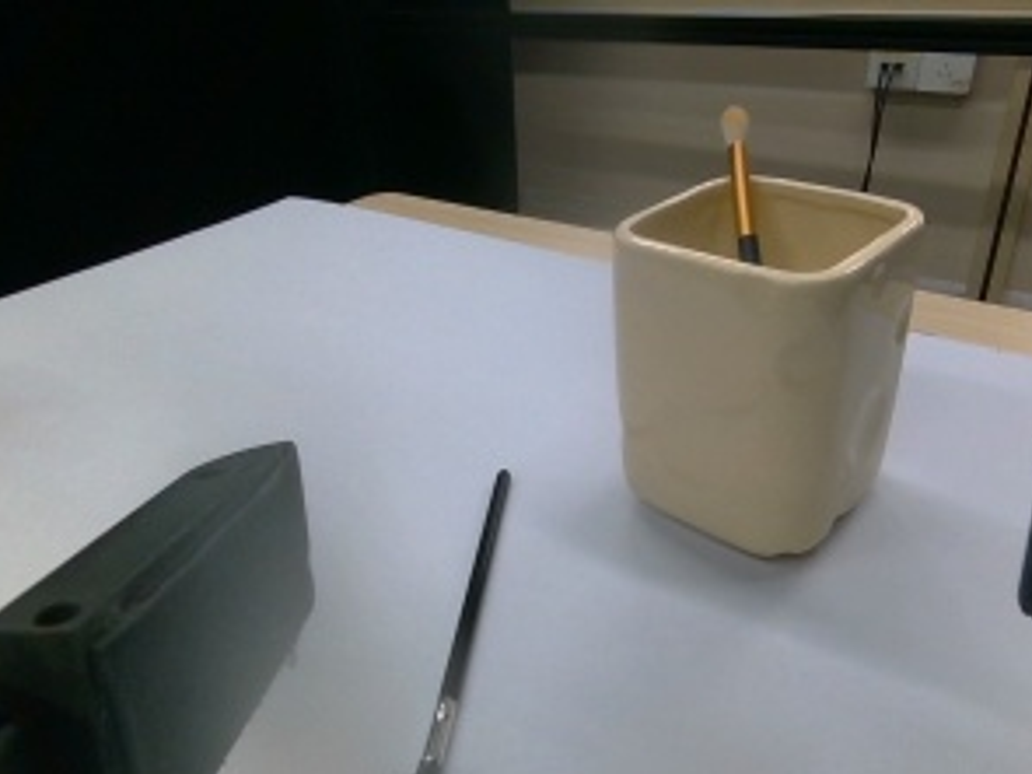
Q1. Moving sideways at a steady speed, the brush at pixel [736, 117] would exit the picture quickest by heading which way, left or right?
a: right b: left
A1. a

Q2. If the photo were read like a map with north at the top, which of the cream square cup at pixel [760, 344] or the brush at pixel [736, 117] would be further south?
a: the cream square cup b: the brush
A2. a

